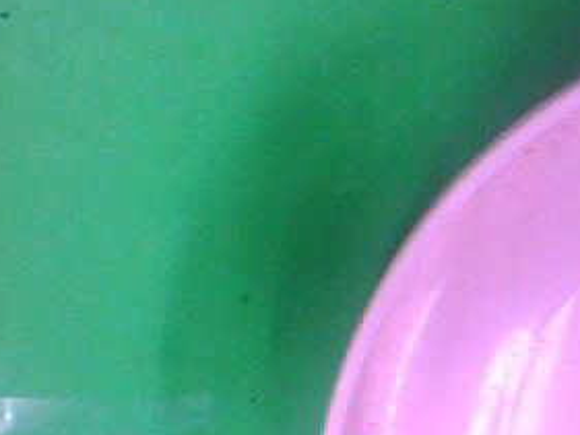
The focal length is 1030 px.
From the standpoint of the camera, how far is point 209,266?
0.203 meters

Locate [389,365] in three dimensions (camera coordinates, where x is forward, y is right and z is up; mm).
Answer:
(208, 20, -30)

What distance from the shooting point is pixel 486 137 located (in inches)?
7.93

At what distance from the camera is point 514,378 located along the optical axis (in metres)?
0.210

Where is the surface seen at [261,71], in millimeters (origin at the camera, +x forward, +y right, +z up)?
(197, -5, 28)

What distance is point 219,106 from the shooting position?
0.197 metres

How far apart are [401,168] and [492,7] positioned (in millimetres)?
35

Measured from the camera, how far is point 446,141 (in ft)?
0.660

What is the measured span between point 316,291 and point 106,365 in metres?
0.044

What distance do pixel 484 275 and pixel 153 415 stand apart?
72 millimetres

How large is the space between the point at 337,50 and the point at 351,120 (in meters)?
0.014

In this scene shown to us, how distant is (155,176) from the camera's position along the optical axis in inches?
7.82

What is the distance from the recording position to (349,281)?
8.05 inches

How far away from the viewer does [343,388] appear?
8.00 inches

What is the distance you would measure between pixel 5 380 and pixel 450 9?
0.369 ft

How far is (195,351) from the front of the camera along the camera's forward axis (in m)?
0.205

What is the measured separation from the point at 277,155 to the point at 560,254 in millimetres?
60

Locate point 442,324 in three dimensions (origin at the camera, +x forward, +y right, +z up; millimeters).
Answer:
(207, 31, -22)
